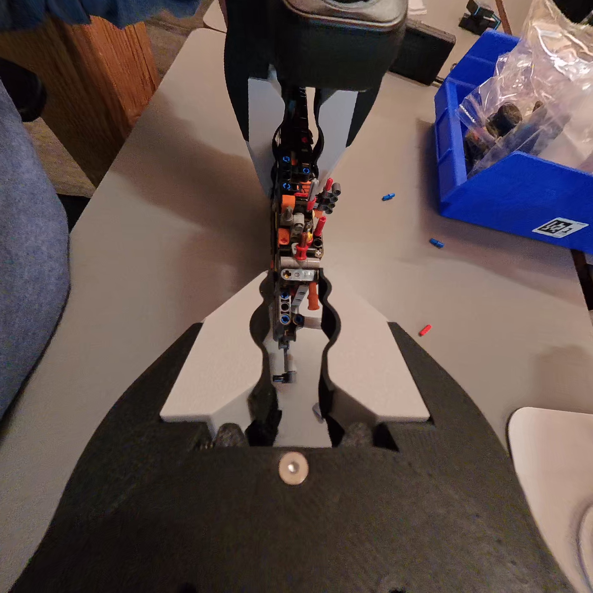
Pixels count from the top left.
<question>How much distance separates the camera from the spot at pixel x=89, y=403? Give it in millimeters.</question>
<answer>~194 millimeters</answer>
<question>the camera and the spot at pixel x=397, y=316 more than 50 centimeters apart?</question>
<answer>no</answer>
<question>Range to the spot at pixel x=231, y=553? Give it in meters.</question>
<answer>~0.039 meters</answer>
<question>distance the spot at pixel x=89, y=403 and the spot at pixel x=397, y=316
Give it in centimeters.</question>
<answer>~28.4 centimeters</answer>
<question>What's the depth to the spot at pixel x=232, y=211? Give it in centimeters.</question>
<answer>~27.5 centimeters</answer>
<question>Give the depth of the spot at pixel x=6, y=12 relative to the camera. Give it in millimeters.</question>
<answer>~211 millimeters</answer>
